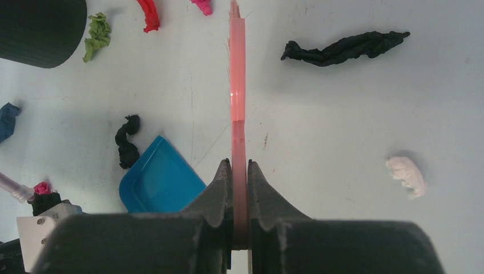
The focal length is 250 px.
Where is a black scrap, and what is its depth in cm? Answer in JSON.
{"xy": [370, 44], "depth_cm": 28.5}
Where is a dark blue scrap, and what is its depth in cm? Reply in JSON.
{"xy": [9, 111], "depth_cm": 49.8}
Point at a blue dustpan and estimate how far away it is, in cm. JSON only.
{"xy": [162, 185], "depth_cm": 38.1}
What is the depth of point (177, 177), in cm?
37.3
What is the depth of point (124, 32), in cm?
43.4
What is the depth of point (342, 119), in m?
0.301
